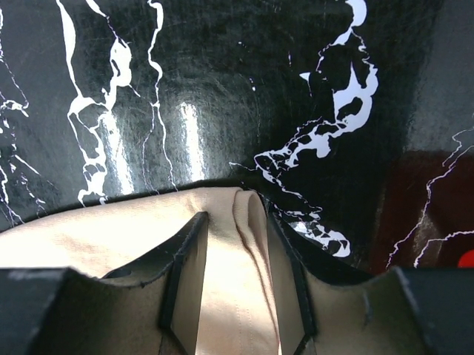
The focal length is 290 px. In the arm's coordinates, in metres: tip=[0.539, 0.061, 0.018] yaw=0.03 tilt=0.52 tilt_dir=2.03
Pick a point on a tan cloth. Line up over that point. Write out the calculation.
Tan cloth: at (96, 239)
Spot straight below the gripper: (236, 218)
Error right in the image: about -0.087 m
Error up in the image: about -0.024 m
Image right, in the arm's axes = (cos(yaw), sin(yaw)) = (cos(0.03), sin(0.03)) = (1.000, 0.030)
Image up, in the arm's axes = (-sin(yaw), cos(yaw)) = (-0.030, 1.000)
Move = error right * image right + error up * image up = -0.087 * (1.000, 0.030) + (-0.024) * (-0.030, 1.000) = (-0.086, -0.027) m
Goal = tip + move = (0.539, 0.061) + (-0.086, -0.027) = (0.453, 0.034) m
Distance to move = sqrt((-0.086)^2 + (-0.027)^2) = 0.090 m
Lined up before moving (within 0.02 m)? 0.090 >= 0.02, so no
